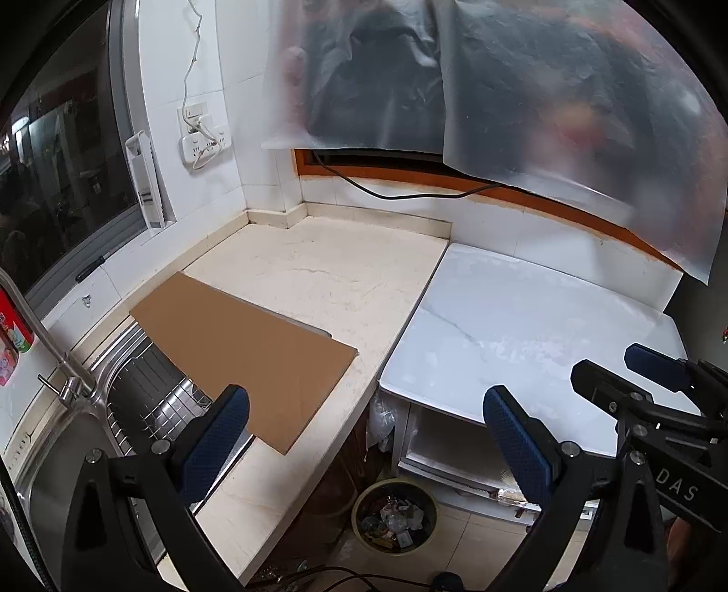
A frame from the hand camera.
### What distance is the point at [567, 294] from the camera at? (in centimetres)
43.1 cm

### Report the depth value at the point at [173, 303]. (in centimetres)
47.2 cm

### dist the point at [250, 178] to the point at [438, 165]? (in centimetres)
47.8 cm

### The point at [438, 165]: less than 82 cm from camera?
yep

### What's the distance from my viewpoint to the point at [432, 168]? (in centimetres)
51.3 cm

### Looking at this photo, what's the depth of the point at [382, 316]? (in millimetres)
422 mm

